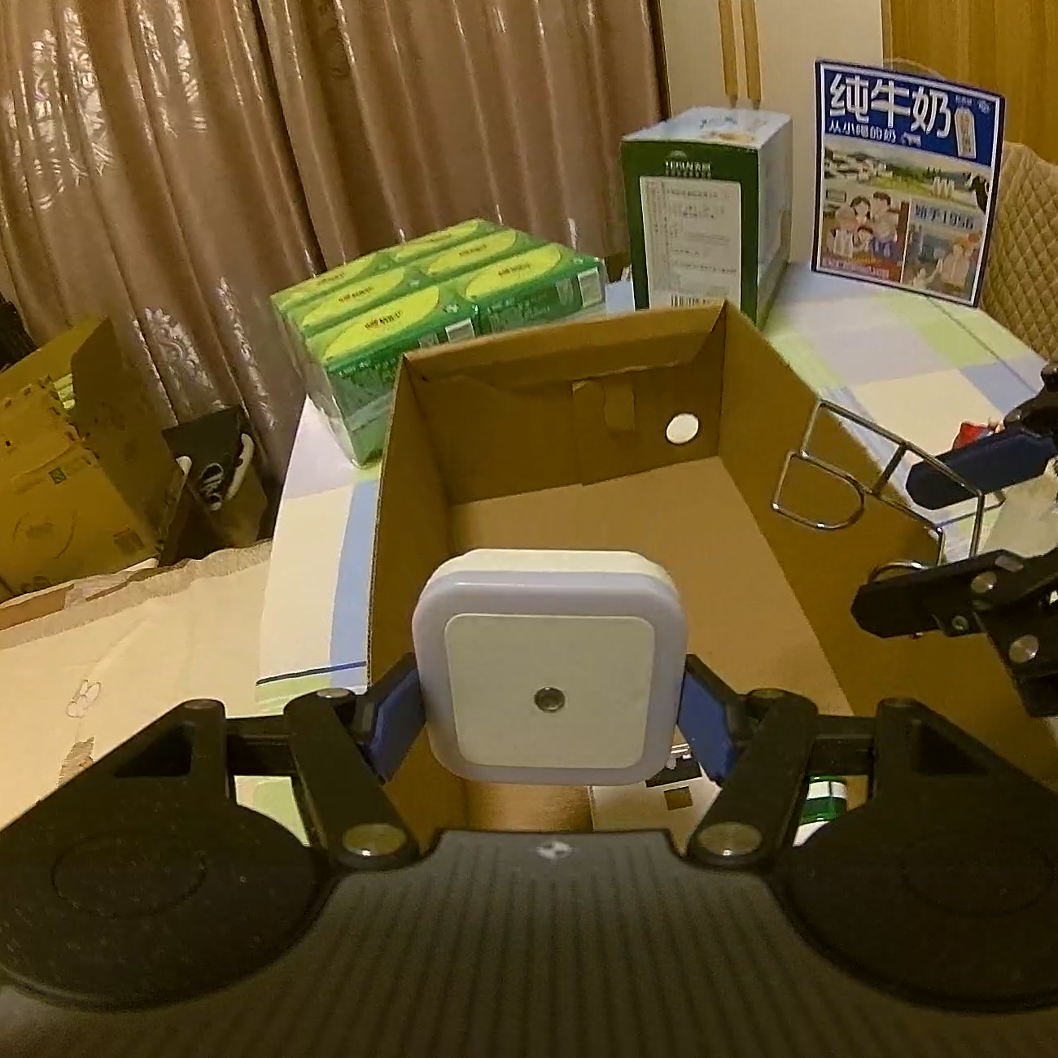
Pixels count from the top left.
> Which way should the cardboard box located at (x=706, y=177) slide to reach the nearer side edge of the photo, left or right?
right
> Pulling the cardboard box located at (x=706, y=177) toward the side edge of the photo it's closest to: right or left?
right
